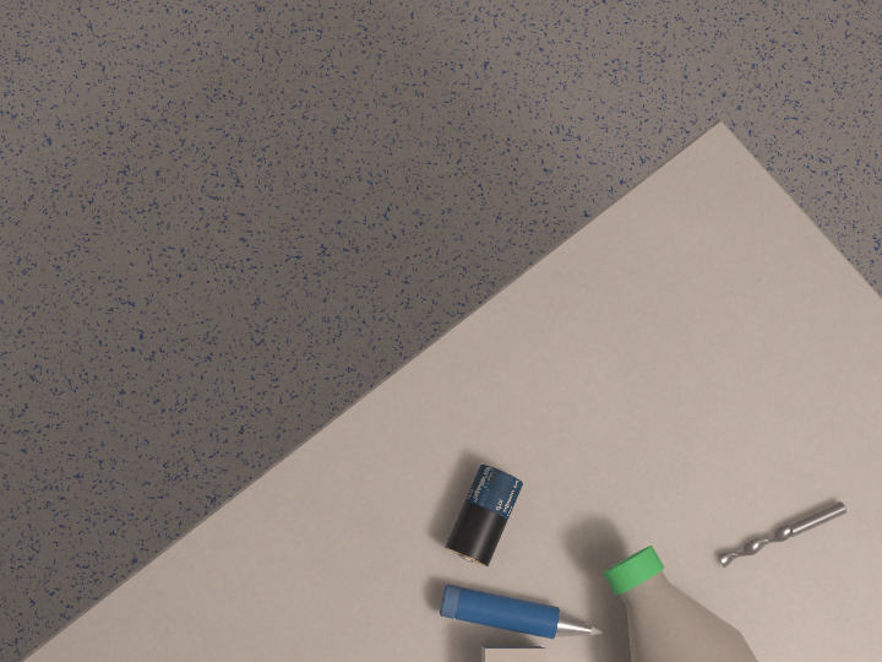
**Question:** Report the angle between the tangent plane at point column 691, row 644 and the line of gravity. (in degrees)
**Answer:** ~64°

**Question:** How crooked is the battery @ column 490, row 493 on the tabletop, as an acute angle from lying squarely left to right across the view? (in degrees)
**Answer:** ~66°

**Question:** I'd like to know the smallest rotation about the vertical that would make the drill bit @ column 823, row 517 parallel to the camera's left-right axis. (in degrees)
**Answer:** ~23°

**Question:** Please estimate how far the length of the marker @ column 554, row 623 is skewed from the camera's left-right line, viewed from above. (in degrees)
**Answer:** ~11°

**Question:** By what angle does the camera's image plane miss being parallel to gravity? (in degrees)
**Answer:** ~77°

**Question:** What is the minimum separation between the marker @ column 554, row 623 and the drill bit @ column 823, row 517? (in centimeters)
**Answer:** ~7.8 centimeters

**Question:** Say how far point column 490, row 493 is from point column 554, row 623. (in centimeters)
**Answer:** ~7.7 centimeters

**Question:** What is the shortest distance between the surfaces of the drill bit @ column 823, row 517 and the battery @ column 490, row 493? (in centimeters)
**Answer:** ~11.6 centimeters

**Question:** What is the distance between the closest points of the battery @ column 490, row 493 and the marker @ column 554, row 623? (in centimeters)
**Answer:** ~1.3 centimeters

